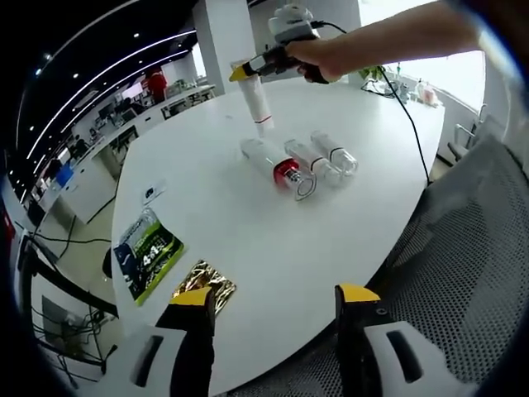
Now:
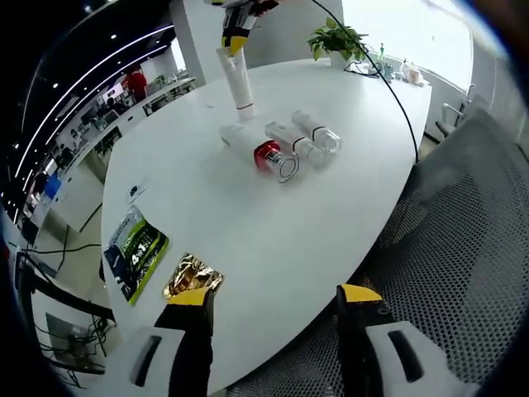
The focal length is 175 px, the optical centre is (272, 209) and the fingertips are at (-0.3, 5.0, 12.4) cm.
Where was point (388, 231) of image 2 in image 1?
[395, 253]
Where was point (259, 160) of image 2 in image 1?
[278, 176]
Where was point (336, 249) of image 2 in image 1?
[346, 267]
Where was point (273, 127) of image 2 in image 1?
[292, 145]
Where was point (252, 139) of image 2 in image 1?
[272, 155]
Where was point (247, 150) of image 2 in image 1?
[266, 166]
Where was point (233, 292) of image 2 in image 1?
[244, 301]
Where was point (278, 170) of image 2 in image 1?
[295, 188]
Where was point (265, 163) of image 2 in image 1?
[284, 180]
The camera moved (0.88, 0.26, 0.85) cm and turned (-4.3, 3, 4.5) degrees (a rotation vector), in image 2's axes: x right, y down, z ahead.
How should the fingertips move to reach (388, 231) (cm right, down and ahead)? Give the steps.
In image 1: (395, 253)
Lens distortion: too large to triangulate
Estimated depth ≈ 17.3 cm
Right of the camera ≈ 13.6 cm
Down from the camera ≈ 2.7 cm
Offset = (right, down, depth) − fingertips = (13.6, 2.7, 17.3) − (-0.3, 5.0, 12.4) = (13.9, -2.3, 4.9) cm
If I closed now, would that point be between the fingertips? no
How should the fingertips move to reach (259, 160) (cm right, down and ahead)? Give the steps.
In image 1: (278, 176)
Lens distortion: small
Corrected for the turn = (278, 176) rotated by (4.3, -3, -4.5) degrees = (266, 162)
Parallax in x = 266 − 259 = 7 px, too small to triangulate
Estimated depth ≈ 22.9 cm
Right of the camera ≈ -1.8 cm
Down from the camera ≈ -6.6 cm
Offset = (right, down, depth) − fingertips = (-1.8, -6.6, 22.9) − (-0.3, 5.0, 12.4) = (-1.5, -11.6, 10.5) cm
If I closed now, would that point be between the fingertips? no
